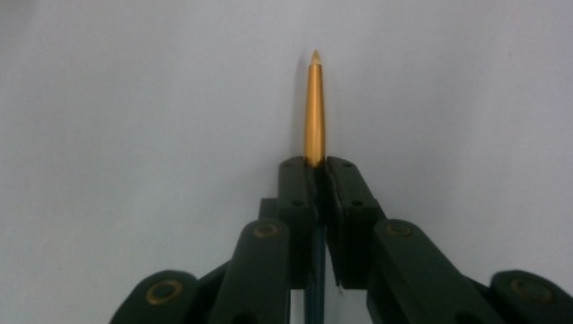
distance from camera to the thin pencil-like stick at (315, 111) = 4 inches.
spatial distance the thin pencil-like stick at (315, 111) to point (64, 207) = 4 inches.
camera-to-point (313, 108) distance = 4 inches.
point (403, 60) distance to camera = 4 inches.
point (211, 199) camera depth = 4 inches.
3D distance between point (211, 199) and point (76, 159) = 2 inches.
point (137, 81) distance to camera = 4 inches.
